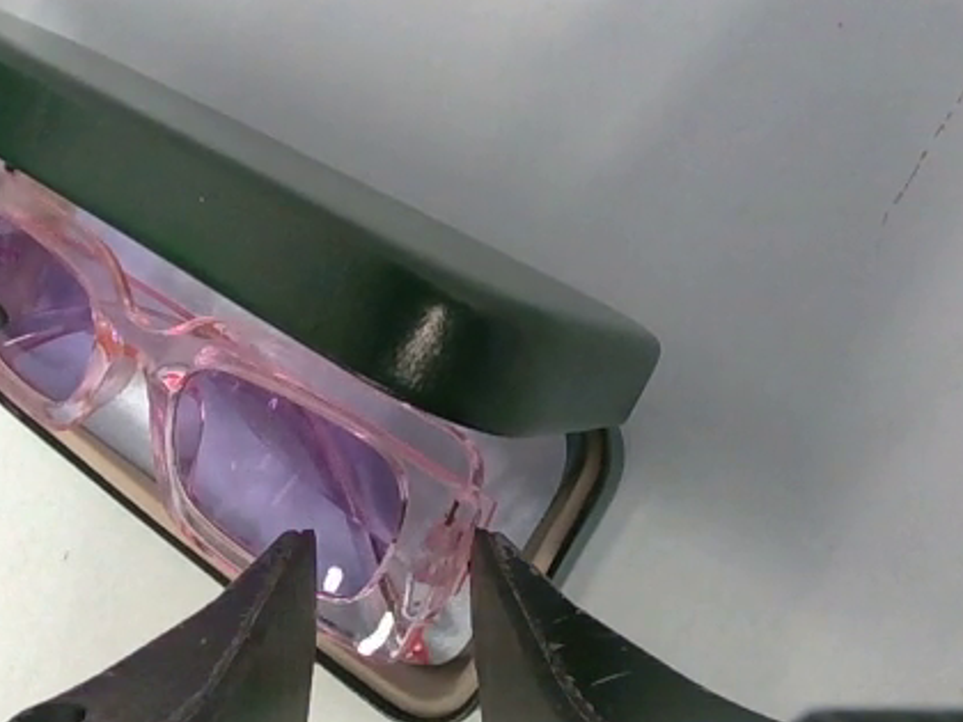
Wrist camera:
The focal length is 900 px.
<question>How much space is there between your fingertips and the lid near x=457, y=328? No need to be exact. Reply in plain English.</question>
<answer>Right now, the lid near x=457, y=328 is 0.07m from the gripper tips.</answer>
